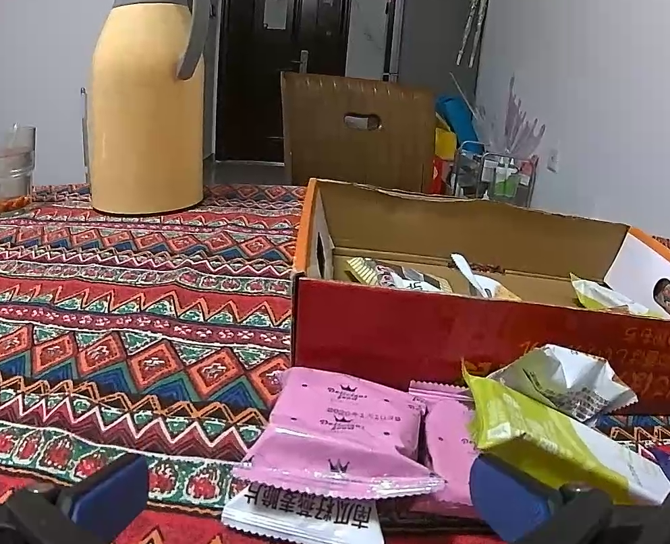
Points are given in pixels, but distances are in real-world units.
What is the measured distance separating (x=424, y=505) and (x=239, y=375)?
0.14 metres

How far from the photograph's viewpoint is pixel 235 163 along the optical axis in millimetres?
4682

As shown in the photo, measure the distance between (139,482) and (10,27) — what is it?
3.17 metres

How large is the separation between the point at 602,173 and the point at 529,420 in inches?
63.35

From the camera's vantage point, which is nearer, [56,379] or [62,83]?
[56,379]

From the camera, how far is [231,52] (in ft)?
14.71

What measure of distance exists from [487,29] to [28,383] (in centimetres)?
314.4

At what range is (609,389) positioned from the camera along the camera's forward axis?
0.21 m

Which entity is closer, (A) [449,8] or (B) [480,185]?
(B) [480,185]

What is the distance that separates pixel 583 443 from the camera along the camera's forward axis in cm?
19.3

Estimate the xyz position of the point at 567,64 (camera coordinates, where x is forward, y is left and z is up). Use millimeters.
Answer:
(1756, -929, 857)

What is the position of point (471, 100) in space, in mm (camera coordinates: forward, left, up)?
(2990, -860, 1102)

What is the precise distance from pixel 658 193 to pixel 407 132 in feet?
2.41

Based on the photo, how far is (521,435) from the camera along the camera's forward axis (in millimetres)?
171

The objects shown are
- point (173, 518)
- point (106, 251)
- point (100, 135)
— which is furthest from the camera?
point (100, 135)

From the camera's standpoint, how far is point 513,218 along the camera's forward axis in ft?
1.50

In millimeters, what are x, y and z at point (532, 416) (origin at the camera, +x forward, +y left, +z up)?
(195, -84, -59)

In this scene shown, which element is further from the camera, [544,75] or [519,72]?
[519,72]

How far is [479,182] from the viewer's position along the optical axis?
6.925 ft

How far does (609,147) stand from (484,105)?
4.770 ft

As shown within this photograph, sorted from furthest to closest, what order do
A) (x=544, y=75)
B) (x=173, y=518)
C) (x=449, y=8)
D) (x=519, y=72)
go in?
(x=449, y=8) > (x=519, y=72) > (x=544, y=75) > (x=173, y=518)

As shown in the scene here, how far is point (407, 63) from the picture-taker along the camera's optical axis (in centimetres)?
290.6

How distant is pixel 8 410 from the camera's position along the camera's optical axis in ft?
0.73
